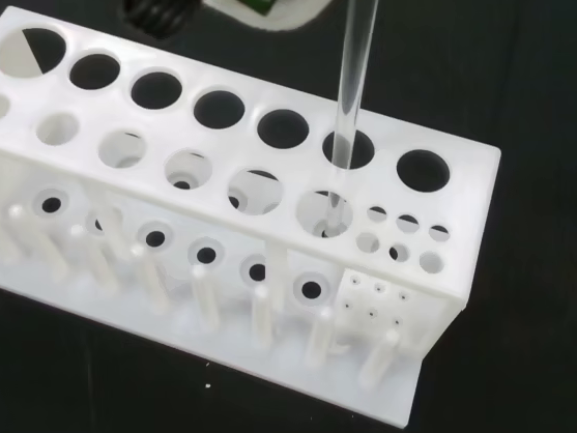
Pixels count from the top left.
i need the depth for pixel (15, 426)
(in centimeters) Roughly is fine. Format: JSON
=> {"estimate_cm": 29}
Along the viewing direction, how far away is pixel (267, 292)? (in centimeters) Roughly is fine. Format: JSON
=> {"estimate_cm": 25}
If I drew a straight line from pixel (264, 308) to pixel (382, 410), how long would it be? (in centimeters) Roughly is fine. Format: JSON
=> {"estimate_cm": 8}
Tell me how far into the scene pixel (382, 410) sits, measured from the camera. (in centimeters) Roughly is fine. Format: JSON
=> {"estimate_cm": 29}
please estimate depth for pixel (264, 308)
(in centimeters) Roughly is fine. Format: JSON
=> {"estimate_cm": 26}
